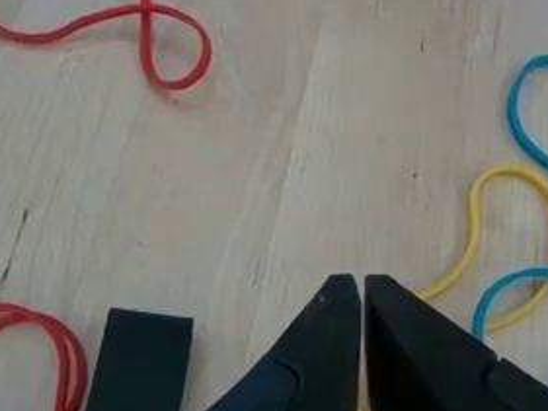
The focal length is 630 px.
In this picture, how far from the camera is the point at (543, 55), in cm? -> 20.6 cm
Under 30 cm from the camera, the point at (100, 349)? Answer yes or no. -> yes
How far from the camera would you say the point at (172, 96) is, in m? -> 0.190 m
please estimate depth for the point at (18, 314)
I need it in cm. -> 16.1 cm
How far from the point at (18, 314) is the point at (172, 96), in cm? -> 7.5 cm
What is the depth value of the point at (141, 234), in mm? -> 173 mm
